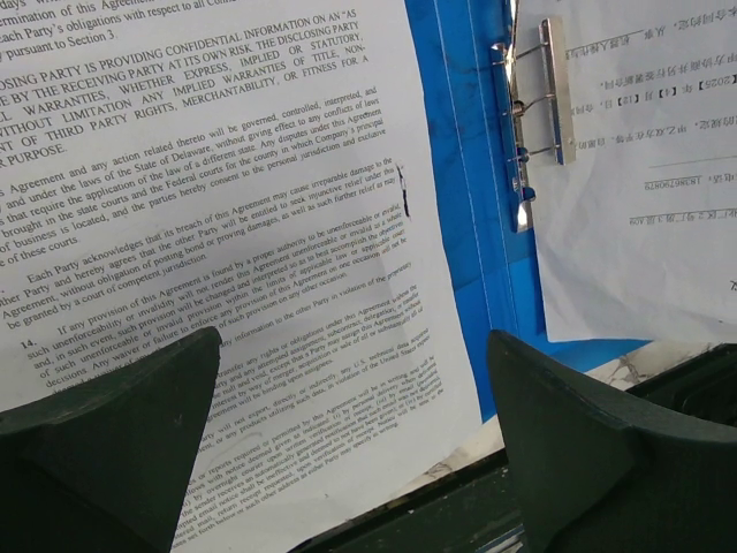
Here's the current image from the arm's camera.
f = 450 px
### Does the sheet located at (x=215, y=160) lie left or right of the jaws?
Left.

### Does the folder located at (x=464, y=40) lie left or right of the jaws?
Right.

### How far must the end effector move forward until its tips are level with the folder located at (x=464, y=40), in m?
~0.150 m.

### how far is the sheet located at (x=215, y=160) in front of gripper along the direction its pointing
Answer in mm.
~68 mm.

